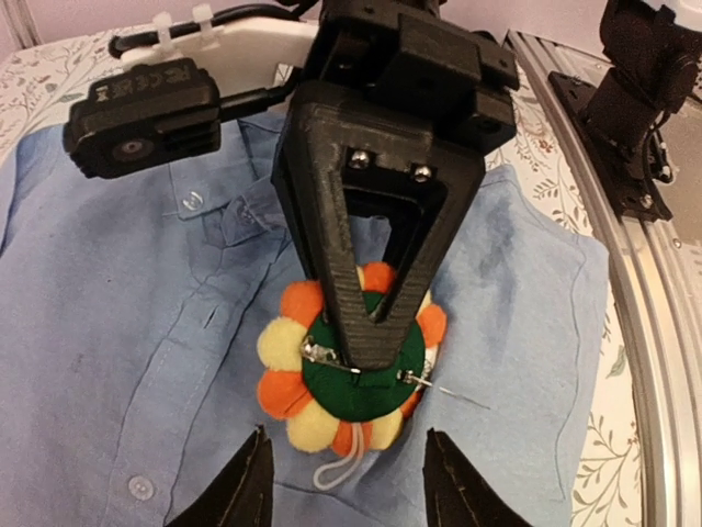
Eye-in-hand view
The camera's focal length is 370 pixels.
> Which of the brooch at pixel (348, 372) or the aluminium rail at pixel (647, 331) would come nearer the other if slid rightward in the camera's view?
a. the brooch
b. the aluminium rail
a. the brooch
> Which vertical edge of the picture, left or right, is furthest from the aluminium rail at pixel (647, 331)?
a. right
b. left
b. left
